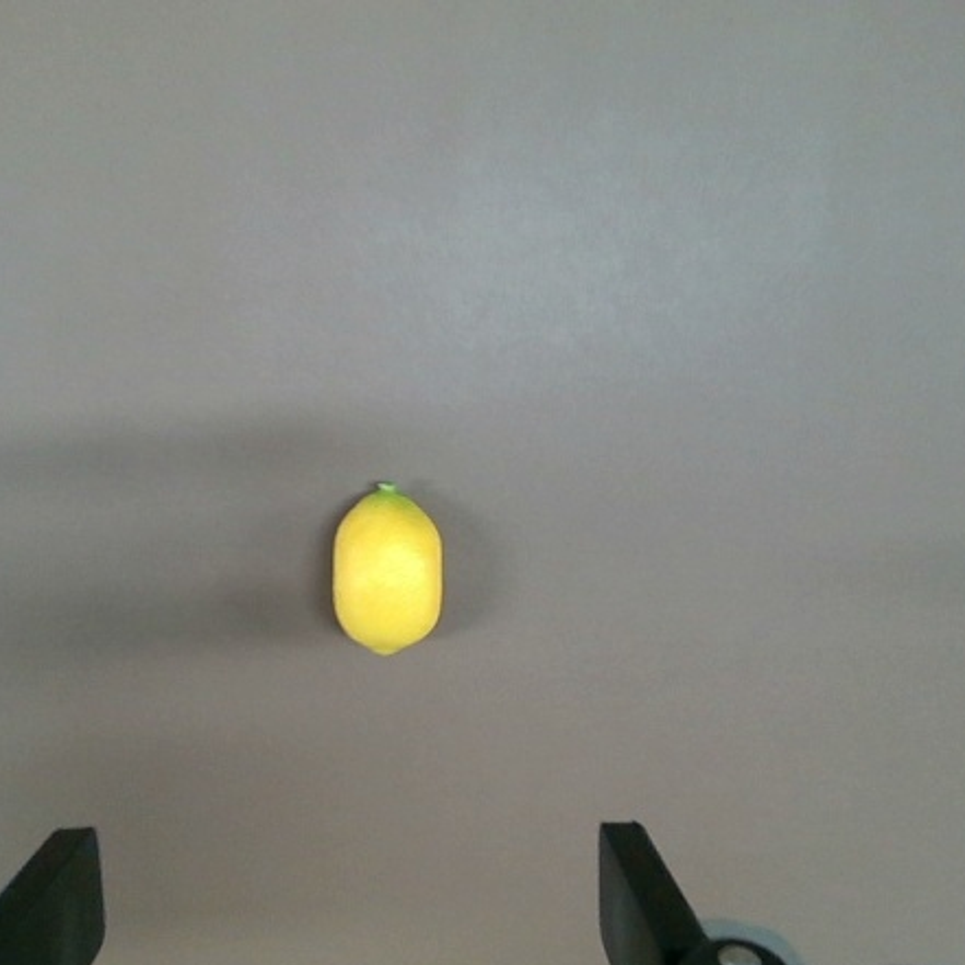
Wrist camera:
How much approach distance remains between the fingertips and the lemon at (388, 574) (centimeters)? Format: JSON Answer: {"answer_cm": 27.6}
Give the up/down error between the gripper's forward axis and the lemon at (388, 574), measured in the wrist camera view. Measure in centimeters. Format: JSON Count up as positive. Answer: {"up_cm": 0.4}
Work out how far left or right the lemon at (388, 574) is from the claw. Measure in centimeters. Format: JSON Count right as positive. Answer: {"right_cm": 0.3}
